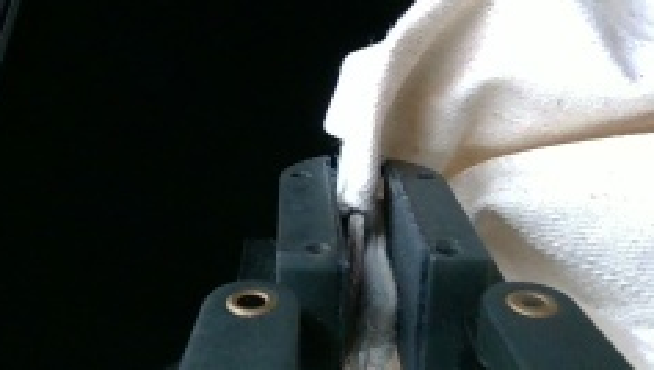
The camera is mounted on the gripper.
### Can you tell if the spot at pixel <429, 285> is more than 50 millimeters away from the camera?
Yes.

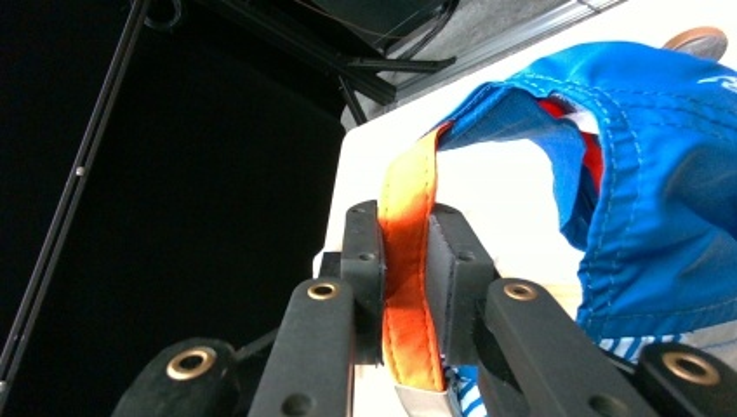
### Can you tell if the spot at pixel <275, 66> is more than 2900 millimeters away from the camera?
No.

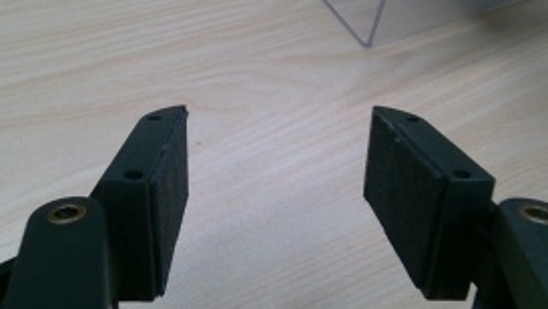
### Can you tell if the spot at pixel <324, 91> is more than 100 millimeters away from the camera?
Yes.

